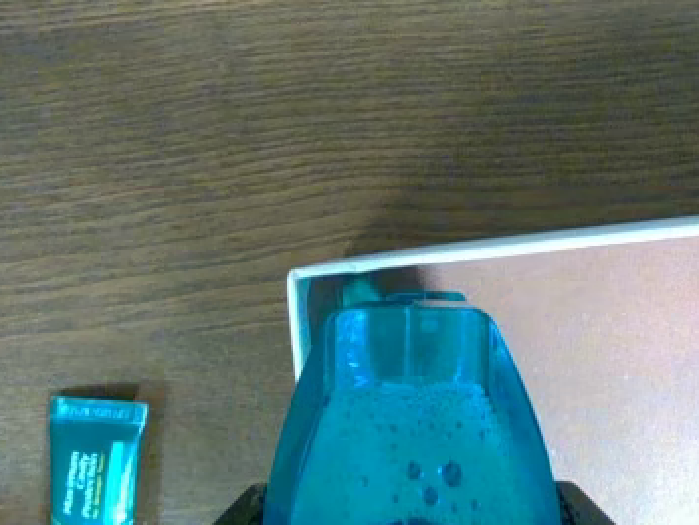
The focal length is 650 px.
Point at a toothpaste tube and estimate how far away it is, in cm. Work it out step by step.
Location: (94, 426)
Edge pixels: (52, 521), (131, 521)
Apparent size = 131 − 52 = 79 px
Physical size ≈ 2.6 cm
Depth = focal length × physical size / apparent size = 650 × 2.6 / 79 = 21.4 cm
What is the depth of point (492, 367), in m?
0.085
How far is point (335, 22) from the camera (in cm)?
21.1
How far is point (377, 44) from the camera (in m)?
0.211
